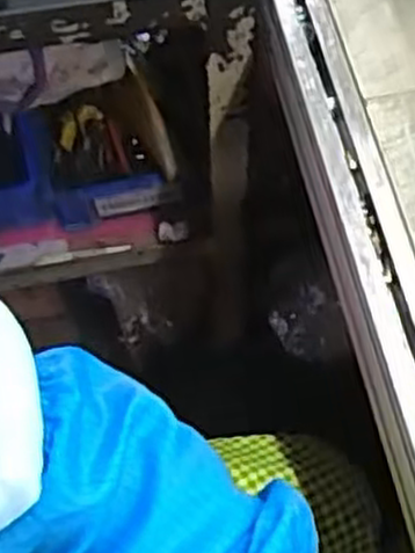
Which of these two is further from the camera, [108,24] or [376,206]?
[108,24]

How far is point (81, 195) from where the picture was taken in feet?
3.088

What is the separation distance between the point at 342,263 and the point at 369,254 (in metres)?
0.019

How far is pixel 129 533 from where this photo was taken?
13.91 inches

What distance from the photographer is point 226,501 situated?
38.0 centimetres

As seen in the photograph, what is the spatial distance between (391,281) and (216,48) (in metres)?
0.255

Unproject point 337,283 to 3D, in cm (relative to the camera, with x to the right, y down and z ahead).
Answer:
(8.5, 0.4, 55.7)

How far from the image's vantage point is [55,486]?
0.338m

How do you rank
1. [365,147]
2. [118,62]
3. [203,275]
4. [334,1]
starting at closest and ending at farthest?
[365,147] < [334,1] < [118,62] < [203,275]

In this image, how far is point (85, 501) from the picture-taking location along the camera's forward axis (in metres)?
0.338

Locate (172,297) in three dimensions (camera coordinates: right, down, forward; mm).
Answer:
(-50, 29, 1267)

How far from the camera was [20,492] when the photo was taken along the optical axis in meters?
0.330

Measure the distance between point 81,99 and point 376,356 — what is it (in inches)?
22.93

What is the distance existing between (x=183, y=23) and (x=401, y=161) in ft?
0.668

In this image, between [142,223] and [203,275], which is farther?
[203,275]

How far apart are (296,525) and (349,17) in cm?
41.4

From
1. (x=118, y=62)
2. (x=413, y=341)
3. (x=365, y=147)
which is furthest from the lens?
(x=118, y=62)

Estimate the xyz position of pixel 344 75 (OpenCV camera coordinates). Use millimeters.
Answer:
(100, -147, 622)

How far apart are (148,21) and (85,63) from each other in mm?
270

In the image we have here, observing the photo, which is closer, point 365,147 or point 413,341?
point 413,341

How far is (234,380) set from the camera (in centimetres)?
128.3

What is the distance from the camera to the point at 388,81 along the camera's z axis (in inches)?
23.93

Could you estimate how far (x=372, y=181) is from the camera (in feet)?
1.919
